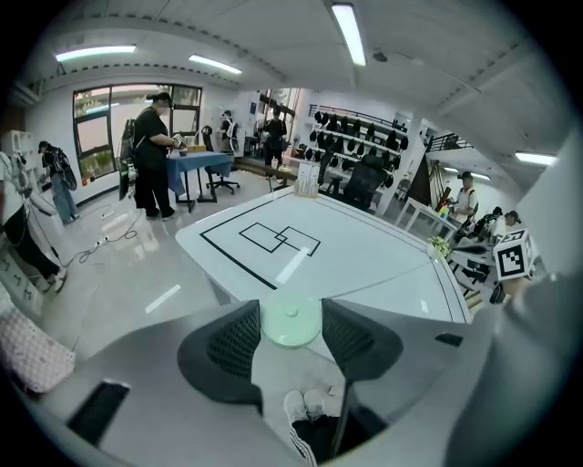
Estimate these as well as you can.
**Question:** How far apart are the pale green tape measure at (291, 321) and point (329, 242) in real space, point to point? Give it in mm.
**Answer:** ~284 millimeters

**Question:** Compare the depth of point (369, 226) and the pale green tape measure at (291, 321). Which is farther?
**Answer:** point (369, 226)

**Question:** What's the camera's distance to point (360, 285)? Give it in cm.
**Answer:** ~25.0 centimeters

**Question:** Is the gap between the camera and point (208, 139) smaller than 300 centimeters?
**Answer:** yes

